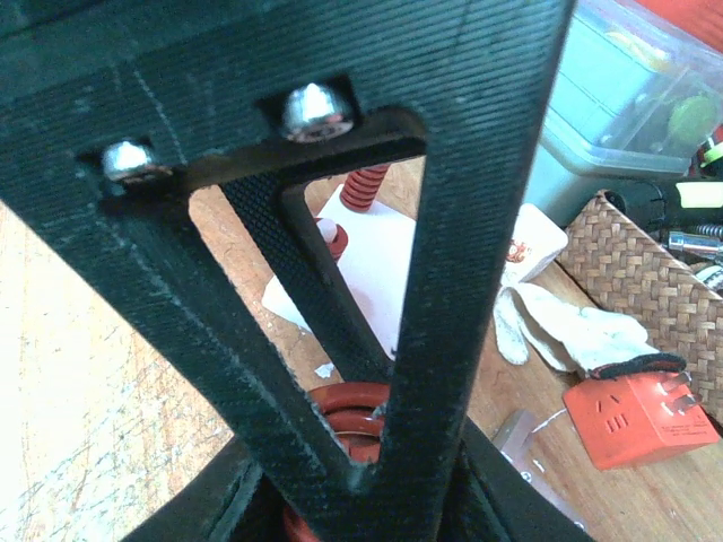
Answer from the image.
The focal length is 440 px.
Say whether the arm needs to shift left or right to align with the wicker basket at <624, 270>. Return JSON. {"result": "right"}
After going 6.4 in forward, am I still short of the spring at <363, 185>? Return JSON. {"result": true}
